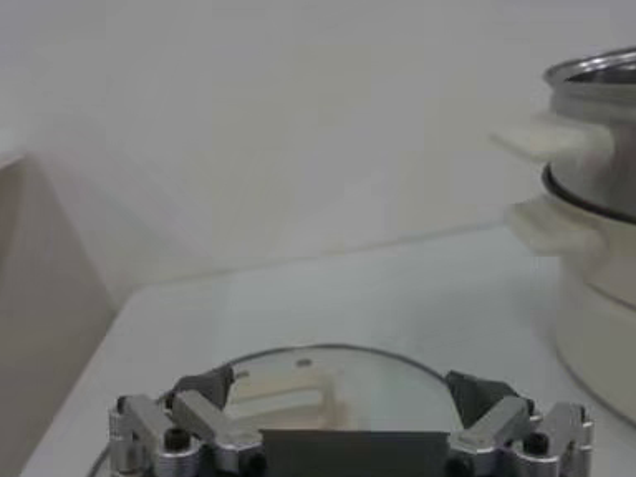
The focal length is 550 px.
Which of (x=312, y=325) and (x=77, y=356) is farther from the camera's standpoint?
(x=77, y=356)

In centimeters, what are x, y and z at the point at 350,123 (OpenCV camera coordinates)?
(3.8, -13.6, 64.8)

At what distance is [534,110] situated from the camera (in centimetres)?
64.5

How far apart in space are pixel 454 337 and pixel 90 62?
49.7cm

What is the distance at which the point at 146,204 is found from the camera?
2.236 feet

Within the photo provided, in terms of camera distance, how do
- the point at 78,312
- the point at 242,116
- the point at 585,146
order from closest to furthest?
1. the point at 585,146
2. the point at 242,116
3. the point at 78,312

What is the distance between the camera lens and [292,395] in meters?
0.358

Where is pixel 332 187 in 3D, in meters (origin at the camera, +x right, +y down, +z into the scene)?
(0.017, -0.062, 0.675)

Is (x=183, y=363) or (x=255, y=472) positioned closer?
(x=255, y=472)

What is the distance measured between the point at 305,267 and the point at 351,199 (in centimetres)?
10.2

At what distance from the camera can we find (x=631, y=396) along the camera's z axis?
34.9 centimetres

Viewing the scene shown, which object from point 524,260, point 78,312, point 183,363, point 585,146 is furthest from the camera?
point 78,312

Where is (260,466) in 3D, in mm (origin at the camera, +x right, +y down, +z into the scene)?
(-15, 59, 141)

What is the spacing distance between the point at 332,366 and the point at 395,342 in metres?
0.067

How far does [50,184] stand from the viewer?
673mm

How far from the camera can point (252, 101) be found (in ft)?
2.094

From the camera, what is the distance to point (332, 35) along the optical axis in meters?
0.613

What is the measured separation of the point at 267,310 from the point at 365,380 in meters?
0.175

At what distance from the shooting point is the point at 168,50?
2.024 feet

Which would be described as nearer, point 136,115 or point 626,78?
point 626,78

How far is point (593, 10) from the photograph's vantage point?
1.993 ft

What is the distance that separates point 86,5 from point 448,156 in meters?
0.446

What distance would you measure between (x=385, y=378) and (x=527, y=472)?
0.316 meters
